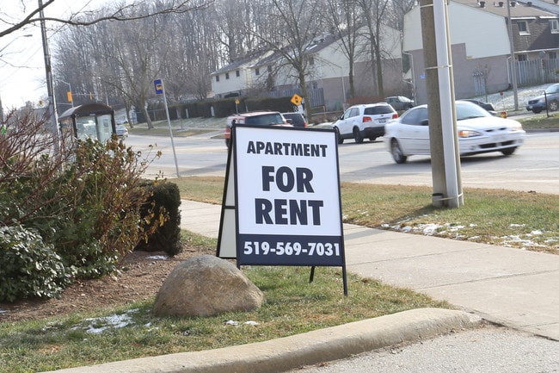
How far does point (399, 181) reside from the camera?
712 inches

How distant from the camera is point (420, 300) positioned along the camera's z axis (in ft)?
21.4

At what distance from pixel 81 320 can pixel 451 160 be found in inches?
261

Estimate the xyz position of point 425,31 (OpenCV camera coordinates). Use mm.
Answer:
(2116, -2247, 11594)

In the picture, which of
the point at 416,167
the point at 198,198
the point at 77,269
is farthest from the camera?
the point at 416,167

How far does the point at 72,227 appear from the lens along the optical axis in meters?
7.81

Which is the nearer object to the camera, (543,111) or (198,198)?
(198,198)

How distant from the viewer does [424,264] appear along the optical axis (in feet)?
27.1

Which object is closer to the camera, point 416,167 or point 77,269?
point 77,269

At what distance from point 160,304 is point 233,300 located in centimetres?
57

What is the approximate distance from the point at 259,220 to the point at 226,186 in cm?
89

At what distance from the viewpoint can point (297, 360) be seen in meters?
5.18

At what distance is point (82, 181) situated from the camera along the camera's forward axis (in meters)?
8.13

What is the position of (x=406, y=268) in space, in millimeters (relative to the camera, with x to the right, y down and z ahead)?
(1287, 829, 8102)

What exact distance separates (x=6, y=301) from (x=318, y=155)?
122 inches

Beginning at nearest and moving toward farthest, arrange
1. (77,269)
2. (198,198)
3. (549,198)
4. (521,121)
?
(77,269) < (549,198) < (198,198) < (521,121)

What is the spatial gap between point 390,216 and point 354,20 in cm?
5772

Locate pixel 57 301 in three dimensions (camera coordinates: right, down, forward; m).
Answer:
(-2.02, 1.05, 7.25)

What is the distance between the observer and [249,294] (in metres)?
6.40

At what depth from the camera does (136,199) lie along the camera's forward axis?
355 inches

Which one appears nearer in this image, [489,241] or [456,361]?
[456,361]

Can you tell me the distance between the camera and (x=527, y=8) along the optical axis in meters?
71.6

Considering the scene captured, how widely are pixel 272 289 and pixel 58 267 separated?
2.00 metres
